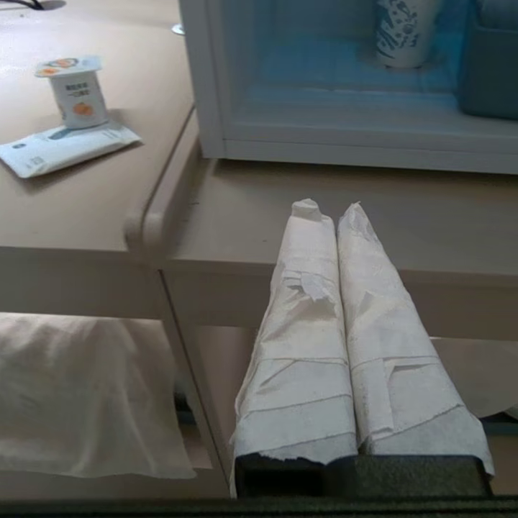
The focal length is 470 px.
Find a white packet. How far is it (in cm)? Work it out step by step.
Position in the image: (62, 146)
Opposite edges: (6, 163), (128, 129)
Size in pixels = √((128 - 6)² + (163 - 129)²) = 127 px
Real size ≈ 12.0 cm
Distance = focal length × real size / size in pixels = 470 × 12.0 / 127 = 44.4 cm
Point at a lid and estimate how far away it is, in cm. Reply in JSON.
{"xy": [69, 65], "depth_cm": 47.5}
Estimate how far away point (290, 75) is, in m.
0.47
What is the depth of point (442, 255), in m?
0.37
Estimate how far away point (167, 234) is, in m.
0.37
